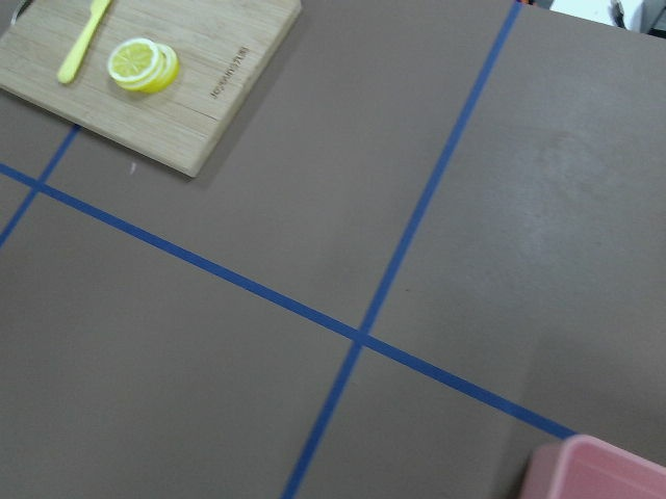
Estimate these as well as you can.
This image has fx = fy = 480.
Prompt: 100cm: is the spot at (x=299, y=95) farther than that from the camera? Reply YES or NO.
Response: NO

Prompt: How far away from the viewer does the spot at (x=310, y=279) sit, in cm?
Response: Approx. 45.2cm

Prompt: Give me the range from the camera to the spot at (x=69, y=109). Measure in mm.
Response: Approx. 540mm

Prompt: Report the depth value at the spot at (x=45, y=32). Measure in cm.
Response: Approx. 58.3cm

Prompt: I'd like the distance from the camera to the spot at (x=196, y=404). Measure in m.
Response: Approx. 0.430m

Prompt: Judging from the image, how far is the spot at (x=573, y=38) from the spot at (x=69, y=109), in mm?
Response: Approx. 551mm

